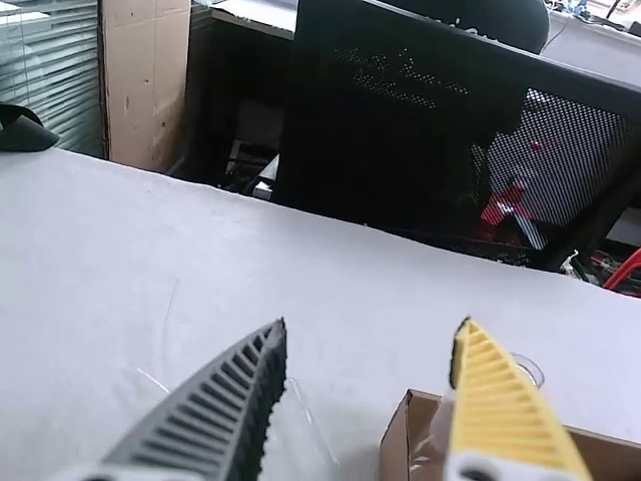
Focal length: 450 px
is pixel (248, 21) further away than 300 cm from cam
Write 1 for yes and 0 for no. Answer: 0
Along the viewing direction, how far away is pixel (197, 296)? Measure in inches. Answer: roughly 14.7 in
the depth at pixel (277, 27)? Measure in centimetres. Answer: roughly 156.4 cm
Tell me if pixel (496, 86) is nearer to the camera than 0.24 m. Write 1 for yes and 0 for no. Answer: 0
